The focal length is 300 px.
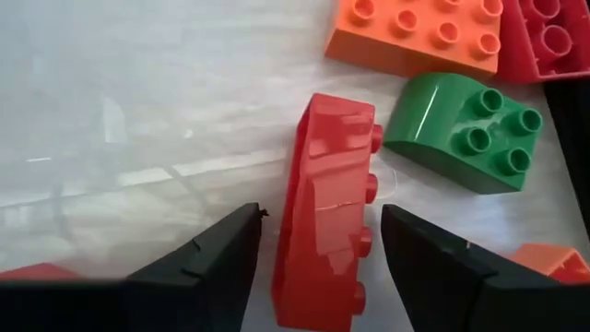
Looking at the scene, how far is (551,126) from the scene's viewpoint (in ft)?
0.430

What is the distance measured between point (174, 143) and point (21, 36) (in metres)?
0.066

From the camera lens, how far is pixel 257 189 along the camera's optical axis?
10.8 centimetres

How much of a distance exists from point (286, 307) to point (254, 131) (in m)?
0.062

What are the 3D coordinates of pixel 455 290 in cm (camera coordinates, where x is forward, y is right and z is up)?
(6.9, 3.8, -2.9)

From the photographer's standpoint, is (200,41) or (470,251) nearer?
(470,251)

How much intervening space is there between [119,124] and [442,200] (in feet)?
0.407

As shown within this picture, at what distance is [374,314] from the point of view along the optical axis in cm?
10.7

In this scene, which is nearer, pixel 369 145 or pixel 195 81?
pixel 369 145

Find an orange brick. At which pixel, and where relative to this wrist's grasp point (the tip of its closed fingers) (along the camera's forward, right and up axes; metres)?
(418, 37), offset (-0.003, 0.034, 0.064)

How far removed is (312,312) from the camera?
0.077 metres

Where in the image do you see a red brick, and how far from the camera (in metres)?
(324,207), 0.081 metres

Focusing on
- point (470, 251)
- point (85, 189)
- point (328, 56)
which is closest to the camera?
point (470, 251)

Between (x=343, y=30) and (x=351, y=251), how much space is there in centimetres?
7.3

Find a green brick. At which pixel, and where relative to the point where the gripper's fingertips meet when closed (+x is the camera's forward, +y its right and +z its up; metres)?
(460, 129), offset (-0.006, 0.048, 0.031)

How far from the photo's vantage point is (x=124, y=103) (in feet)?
0.349

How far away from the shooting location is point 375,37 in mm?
104

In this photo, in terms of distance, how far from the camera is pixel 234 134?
11.0 cm

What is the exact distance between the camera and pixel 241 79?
0.114 meters

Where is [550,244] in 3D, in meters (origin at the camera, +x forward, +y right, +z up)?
(0.112, 0.098, -0.030)
